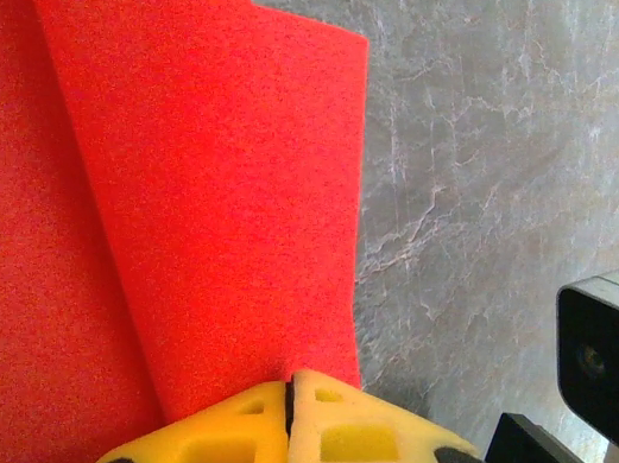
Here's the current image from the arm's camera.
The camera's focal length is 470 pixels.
Q: Tell me how far into the scene the spot at (289, 247) sits, measured from the camera. No need to be exact.
A: Its depth is about 91 millimetres.
Q: Tell me how far into the scene the spot at (321, 35) sits, measured from the camera. No need to be exact.
A: Its depth is about 92 millimetres.
Q: Tell me how far into the scene the spot at (547, 205) sits, measured from the camera. No need to be exact.
A: Its depth is about 233 millimetres.
